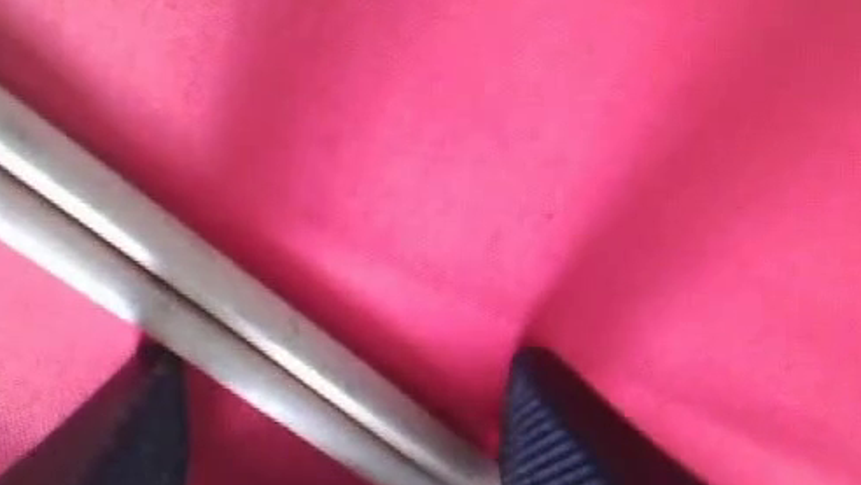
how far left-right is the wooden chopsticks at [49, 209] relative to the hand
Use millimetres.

35 left

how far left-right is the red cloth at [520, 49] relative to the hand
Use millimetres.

19 right

